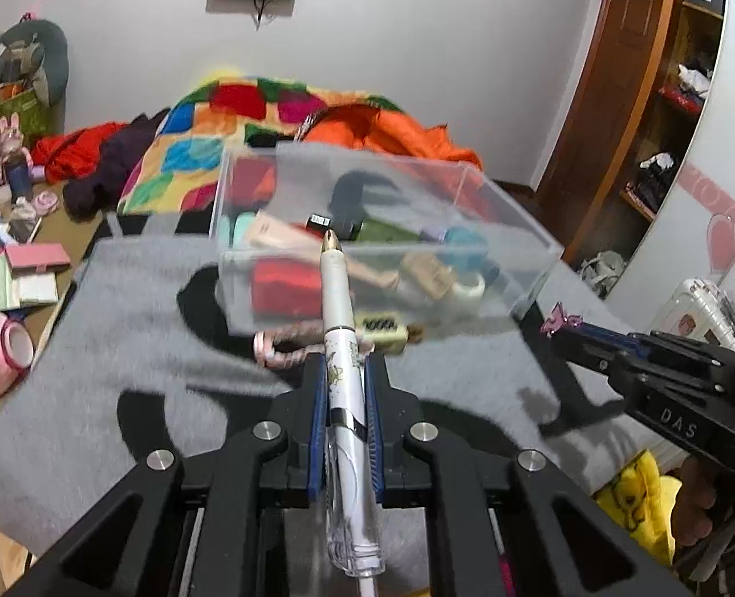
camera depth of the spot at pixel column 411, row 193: 36 centimeters
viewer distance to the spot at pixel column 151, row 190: 52 centimeters
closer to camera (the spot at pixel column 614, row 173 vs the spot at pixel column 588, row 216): the spot at pixel column 614, row 173
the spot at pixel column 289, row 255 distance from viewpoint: 19 centimeters
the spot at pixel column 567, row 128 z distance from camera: 195 centimeters
